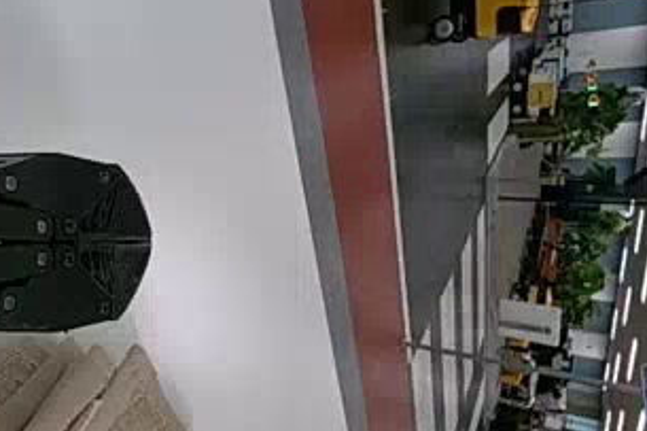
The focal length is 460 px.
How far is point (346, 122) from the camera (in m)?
2.526
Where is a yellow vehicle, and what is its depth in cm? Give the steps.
Pixel: (493, 13)
Edge pixels: (442, 16), (537, 16)
Span in the image = 537 - 442 = 95 px
Physical span ≈ 69.4 cm
Depth = focal length · physical span / span in the image = 460 · 69.4 / 95 = 336.0 cm
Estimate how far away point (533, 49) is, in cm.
939.0
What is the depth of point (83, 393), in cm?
24.2
